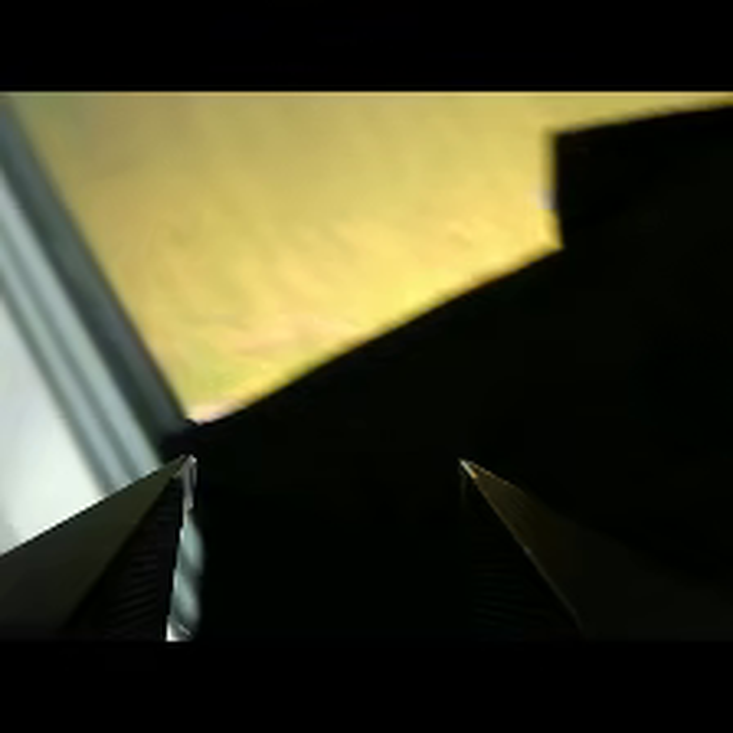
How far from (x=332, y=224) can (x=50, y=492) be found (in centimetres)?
25.2

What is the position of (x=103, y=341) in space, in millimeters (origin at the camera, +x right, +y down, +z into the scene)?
(-144, -43, 506)

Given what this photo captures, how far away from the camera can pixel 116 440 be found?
493 mm

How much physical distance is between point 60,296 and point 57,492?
0.140 m

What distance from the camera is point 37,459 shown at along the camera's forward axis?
50.4 cm

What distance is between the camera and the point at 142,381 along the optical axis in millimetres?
490

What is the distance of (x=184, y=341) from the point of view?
0.481 m

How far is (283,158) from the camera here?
0.470 m

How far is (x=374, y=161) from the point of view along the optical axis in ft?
1.458

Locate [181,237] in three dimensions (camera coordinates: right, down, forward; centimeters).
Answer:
(-9.0, -11.1, 49.6)

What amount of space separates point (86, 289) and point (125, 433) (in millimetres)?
108

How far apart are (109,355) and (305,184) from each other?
6.76 inches

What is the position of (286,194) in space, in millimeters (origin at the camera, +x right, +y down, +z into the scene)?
(-19, -131, 465)

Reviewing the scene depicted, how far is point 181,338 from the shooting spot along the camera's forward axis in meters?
0.483

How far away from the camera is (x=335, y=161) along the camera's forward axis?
0.455m

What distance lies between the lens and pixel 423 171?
431 mm

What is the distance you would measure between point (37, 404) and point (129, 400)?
75 millimetres

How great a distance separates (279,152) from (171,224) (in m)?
0.088
